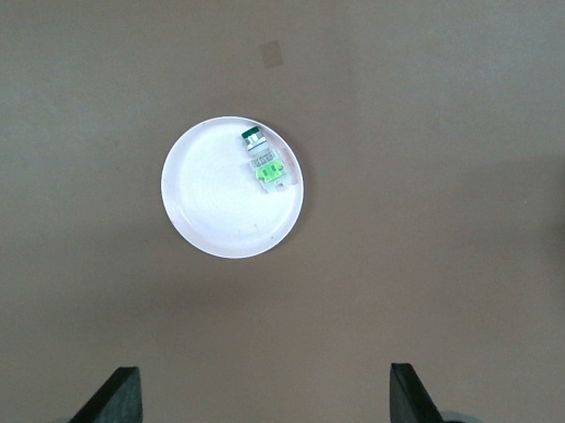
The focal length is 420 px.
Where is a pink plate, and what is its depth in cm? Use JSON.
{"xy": [205, 194], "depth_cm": 56.1}
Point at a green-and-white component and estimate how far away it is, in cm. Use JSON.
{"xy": [262, 161], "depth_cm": 52.5}
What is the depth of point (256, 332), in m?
0.599
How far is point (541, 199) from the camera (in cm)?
54.6
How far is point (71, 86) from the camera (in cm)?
54.4
